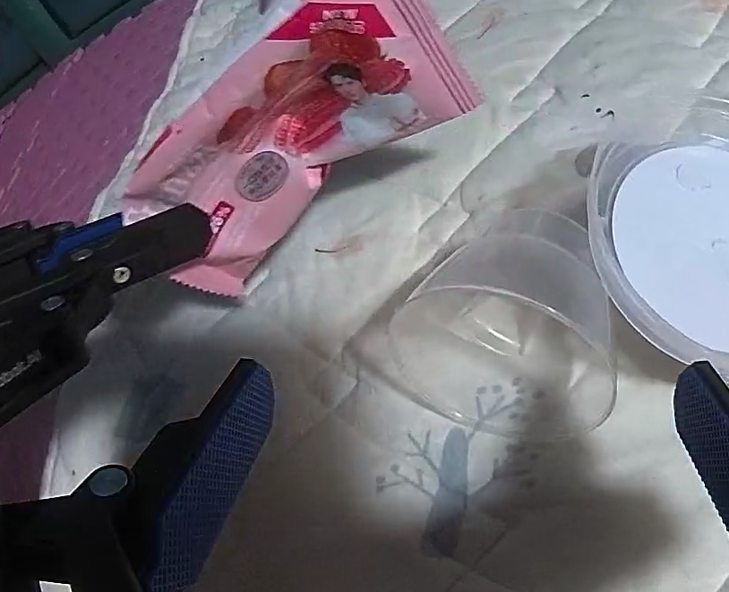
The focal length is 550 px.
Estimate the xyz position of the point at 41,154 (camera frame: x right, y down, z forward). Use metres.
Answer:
(-0.346, -0.130, 0.494)

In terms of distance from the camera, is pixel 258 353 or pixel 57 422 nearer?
pixel 258 353

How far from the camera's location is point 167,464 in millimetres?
86

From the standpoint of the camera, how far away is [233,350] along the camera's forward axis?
23.9 centimetres

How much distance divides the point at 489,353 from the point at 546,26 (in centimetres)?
18.3

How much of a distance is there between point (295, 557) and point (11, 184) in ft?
1.707

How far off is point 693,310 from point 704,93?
11.8 centimetres

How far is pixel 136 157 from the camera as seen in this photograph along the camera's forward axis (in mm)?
346

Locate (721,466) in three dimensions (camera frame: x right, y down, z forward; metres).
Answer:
(0.062, 0.034, 0.082)

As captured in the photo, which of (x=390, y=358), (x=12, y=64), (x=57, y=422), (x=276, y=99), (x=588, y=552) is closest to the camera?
(x=588, y=552)

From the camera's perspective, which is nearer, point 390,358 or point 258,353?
point 390,358

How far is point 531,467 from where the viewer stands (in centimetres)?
16.0

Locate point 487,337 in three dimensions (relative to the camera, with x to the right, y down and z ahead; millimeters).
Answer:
(42, 15, 188)

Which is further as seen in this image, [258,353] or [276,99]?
[258,353]

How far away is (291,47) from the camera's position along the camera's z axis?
14.4cm

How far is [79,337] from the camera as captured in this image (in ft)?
0.440

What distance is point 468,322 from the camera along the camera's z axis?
19.4 cm

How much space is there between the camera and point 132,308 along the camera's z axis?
28.4 centimetres

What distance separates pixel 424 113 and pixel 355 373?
9.7 centimetres

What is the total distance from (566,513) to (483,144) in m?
0.157

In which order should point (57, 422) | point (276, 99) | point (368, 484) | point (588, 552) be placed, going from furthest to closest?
point (57, 422)
point (368, 484)
point (276, 99)
point (588, 552)

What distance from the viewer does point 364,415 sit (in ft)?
0.642
